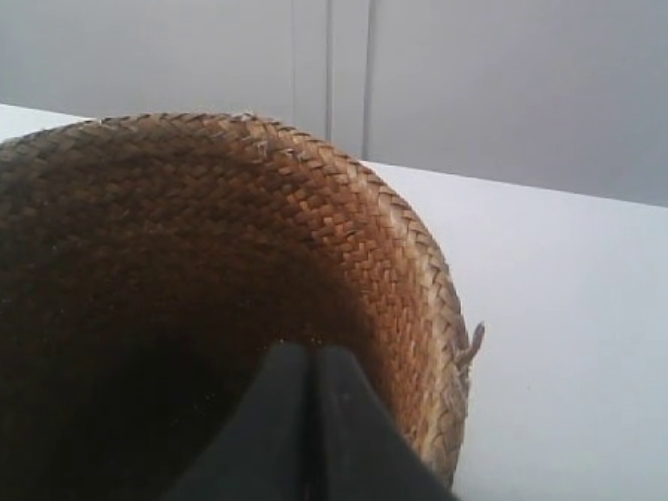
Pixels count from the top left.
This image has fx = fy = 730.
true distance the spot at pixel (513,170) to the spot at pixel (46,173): 0.929 m
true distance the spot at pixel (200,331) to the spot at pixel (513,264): 0.301 m
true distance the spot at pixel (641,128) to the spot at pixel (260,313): 0.847 m
